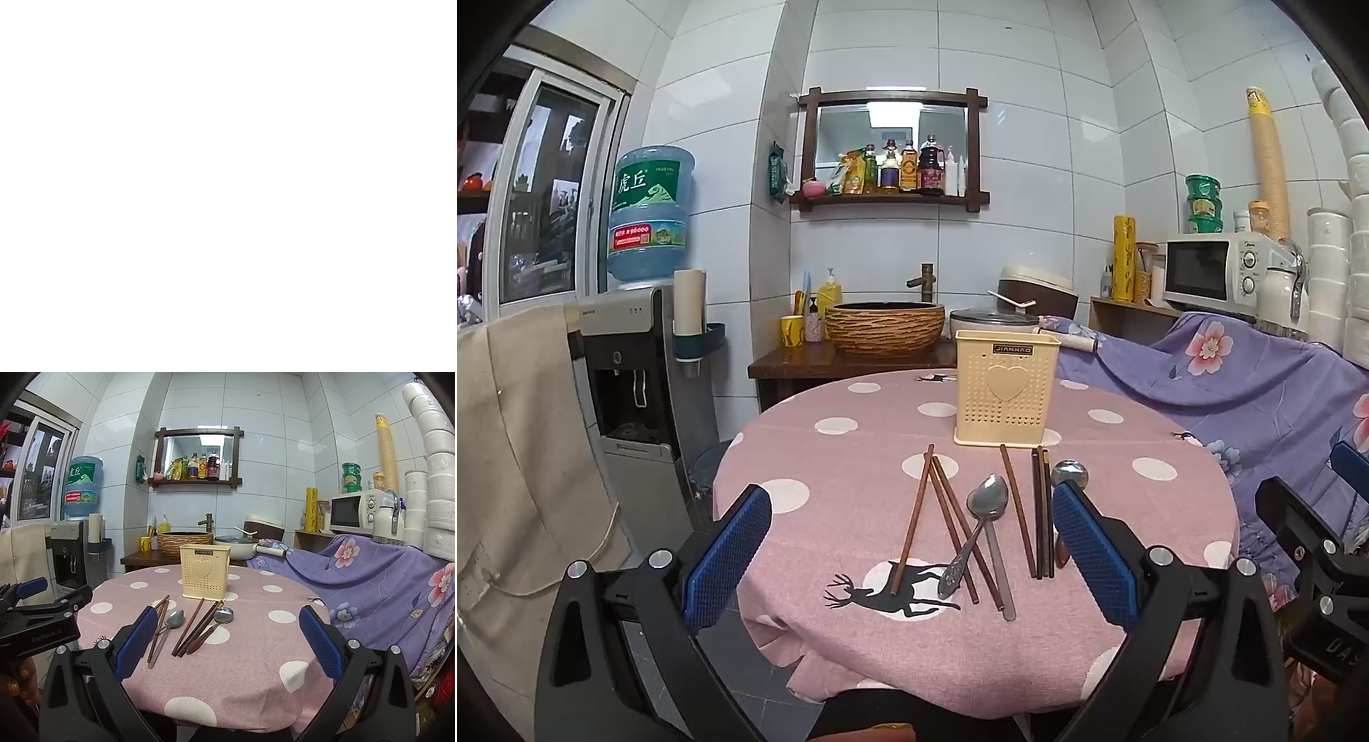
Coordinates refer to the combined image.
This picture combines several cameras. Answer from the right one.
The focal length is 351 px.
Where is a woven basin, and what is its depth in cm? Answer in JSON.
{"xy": [885, 328], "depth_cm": 95.6}
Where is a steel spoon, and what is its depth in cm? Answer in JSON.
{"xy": [983, 507], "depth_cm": 32.9}
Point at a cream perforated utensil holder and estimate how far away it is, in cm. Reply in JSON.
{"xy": [1007, 393], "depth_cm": 46.2}
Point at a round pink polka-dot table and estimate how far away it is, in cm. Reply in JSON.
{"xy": [845, 456], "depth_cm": 45.5}
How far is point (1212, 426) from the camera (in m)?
0.588
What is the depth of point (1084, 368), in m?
0.916
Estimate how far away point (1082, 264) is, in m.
1.343
